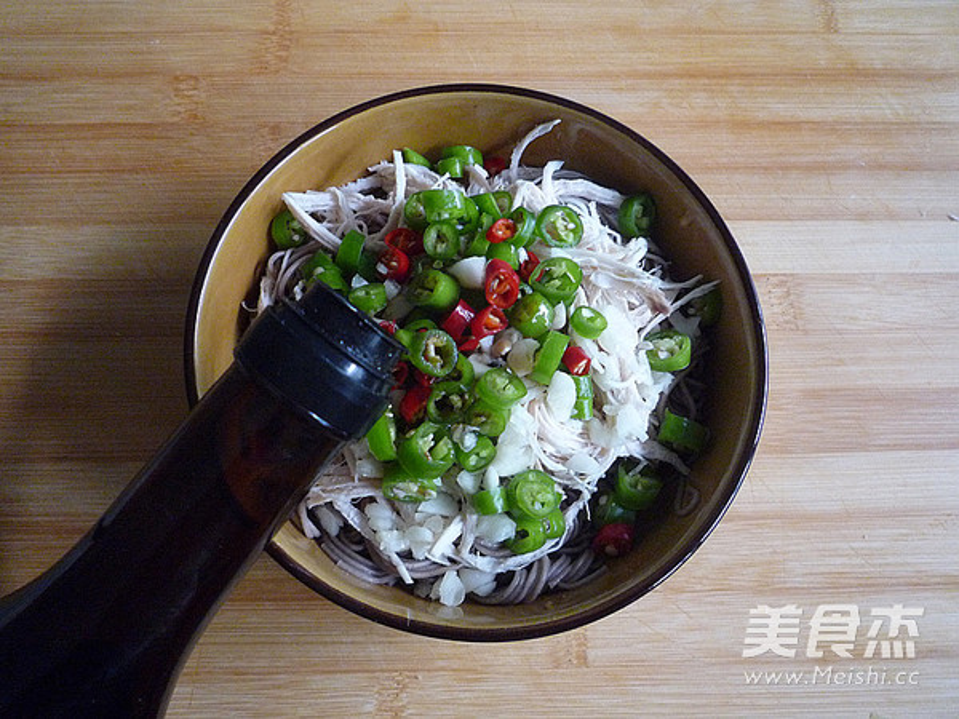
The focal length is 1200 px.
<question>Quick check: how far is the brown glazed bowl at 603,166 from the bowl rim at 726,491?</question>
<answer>About 11.4 cm.</answer>
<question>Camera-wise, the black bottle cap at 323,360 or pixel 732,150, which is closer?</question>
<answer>The black bottle cap at 323,360, it seems.</answer>
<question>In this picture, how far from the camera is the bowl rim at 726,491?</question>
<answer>Close to 34.5 cm.</answer>
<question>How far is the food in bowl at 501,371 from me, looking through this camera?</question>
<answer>Its depth is about 35.0 cm.</answer>
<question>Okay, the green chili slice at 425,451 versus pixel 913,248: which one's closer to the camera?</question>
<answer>The green chili slice at 425,451 sits closer.</answer>
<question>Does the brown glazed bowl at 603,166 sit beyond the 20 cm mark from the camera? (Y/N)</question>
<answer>Y</answer>
